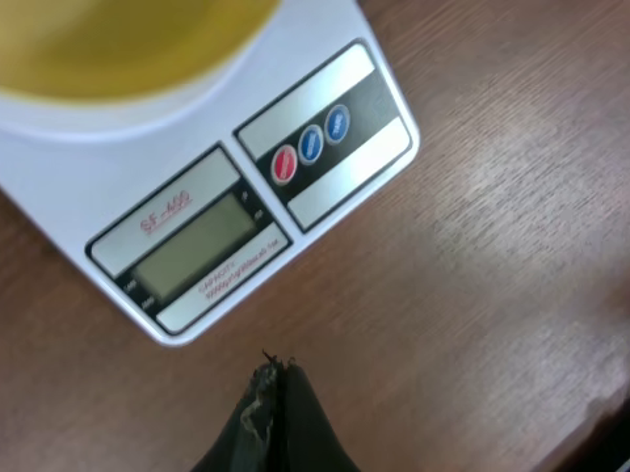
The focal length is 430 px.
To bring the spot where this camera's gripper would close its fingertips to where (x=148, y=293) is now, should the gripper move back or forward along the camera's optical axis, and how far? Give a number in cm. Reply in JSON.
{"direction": "forward", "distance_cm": 7.7}

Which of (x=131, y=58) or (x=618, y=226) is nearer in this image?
(x=131, y=58)

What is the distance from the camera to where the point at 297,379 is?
0.084 meters

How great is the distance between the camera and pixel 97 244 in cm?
15.9

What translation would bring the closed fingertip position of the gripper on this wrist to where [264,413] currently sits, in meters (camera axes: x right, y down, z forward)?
(-0.001, -0.005, -0.025)

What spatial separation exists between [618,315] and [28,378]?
0.347 metres

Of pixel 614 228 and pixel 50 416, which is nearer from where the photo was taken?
pixel 50 416

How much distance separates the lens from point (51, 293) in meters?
0.176

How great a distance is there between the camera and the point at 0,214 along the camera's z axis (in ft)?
0.540

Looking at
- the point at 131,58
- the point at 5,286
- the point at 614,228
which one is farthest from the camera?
the point at 614,228

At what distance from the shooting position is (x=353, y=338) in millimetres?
230

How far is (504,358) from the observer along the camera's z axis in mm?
267

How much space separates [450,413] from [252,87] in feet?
0.721

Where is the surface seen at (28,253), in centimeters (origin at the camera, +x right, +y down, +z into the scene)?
(-12.0, 0.7, 17.0)

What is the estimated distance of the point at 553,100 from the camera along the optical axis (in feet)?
0.791

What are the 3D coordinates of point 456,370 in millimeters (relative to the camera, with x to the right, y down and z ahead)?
(83, 80, 257)

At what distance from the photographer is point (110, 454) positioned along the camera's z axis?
0.652 feet

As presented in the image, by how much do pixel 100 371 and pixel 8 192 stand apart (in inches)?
3.57

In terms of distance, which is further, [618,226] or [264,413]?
[618,226]

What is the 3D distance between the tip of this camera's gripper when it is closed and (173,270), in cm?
9.6

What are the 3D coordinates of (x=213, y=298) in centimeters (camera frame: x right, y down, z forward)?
(-4.5, 2.7, 18.4)

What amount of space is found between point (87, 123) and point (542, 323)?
0.271 metres

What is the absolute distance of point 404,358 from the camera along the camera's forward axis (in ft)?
0.798

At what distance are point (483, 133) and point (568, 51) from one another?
67mm

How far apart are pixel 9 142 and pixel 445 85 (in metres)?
0.193

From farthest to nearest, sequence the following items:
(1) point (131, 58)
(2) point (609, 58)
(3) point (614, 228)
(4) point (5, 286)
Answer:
(3) point (614, 228) > (2) point (609, 58) > (4) point (5, 286) > (1) point (131, 58)

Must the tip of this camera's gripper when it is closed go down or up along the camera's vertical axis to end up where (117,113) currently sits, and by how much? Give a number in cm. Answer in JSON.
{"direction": "up", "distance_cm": 7.5}
